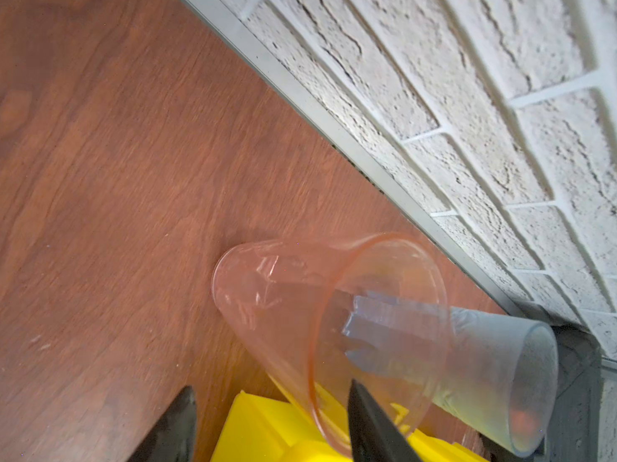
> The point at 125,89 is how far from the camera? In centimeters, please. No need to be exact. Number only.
18
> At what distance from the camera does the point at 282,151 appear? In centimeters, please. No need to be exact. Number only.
26
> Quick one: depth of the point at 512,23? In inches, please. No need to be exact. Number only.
7
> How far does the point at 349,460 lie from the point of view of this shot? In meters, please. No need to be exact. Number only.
0.17
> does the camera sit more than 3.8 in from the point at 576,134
Yes.
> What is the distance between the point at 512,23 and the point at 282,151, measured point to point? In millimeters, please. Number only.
167
